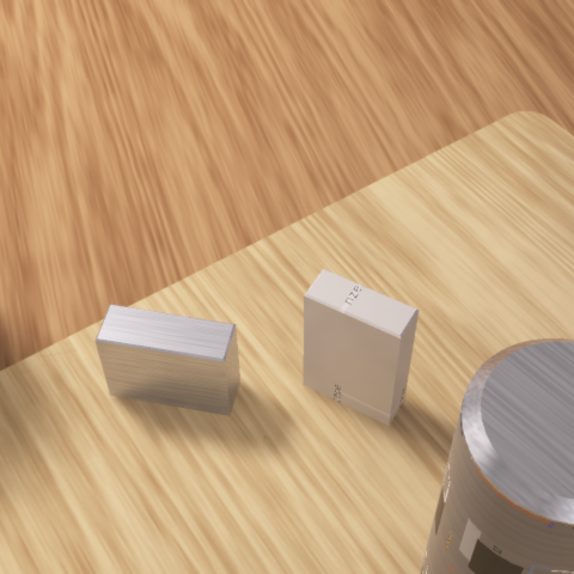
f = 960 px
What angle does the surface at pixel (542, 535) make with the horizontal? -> approx. 90°
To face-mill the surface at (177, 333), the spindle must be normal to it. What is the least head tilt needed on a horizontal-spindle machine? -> approx. 90°
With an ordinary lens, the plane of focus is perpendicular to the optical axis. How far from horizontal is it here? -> approx. 39°
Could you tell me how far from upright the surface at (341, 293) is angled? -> approx. 90°
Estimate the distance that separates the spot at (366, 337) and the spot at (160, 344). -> approx. 78 millimeters
